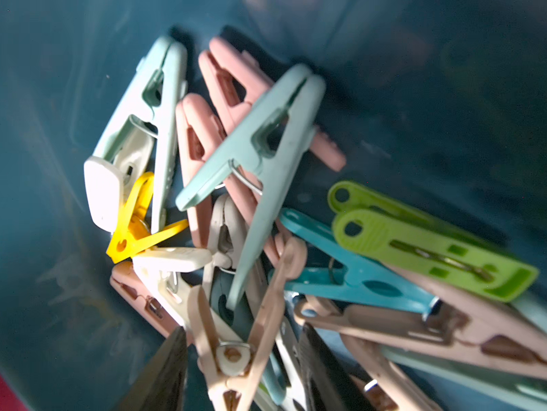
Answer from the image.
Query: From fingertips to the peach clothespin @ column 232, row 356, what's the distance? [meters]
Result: about 0.008 m
